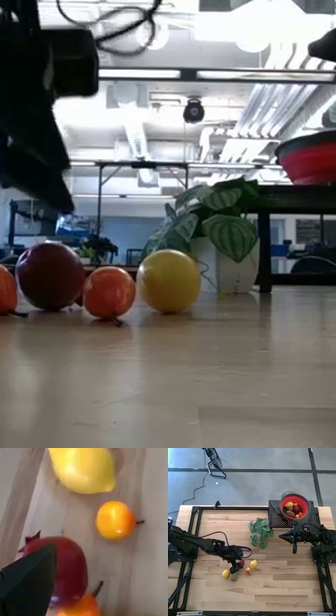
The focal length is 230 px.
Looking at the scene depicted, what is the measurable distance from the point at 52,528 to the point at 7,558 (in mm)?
41

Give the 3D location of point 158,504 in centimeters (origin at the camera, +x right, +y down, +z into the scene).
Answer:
(7.3, -2.7, 21.8)

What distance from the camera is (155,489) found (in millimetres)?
219

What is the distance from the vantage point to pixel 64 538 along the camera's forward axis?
15.6cm

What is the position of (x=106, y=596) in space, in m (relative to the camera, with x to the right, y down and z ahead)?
(0.019, 0.052, 0.190)

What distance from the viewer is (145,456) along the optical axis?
8.74 inches

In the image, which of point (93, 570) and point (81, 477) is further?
point (93, 570)

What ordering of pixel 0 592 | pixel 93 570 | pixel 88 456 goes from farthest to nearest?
pixel 93 570 > pixel 88 456 > pixel 0 592

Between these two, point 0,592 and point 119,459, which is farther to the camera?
point 119,459

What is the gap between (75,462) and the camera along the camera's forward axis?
16.5cm

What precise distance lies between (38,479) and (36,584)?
122 millimetres

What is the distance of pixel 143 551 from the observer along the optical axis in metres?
0.20

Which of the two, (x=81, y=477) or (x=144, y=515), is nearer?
(x=81, y=477)

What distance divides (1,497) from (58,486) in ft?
0.15

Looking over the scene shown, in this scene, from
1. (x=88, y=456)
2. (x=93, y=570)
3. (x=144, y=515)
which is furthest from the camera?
(x=144, y=515)

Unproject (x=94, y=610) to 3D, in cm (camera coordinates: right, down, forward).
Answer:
(0.7, 5.5, 16.3)

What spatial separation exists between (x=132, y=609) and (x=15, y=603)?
14.7 cm

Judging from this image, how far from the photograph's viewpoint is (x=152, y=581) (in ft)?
0.67

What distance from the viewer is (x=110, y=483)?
173mm

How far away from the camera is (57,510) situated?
0.616 feet

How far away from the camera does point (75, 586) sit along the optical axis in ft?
0.47

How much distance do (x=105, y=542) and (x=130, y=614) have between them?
0.06 metres
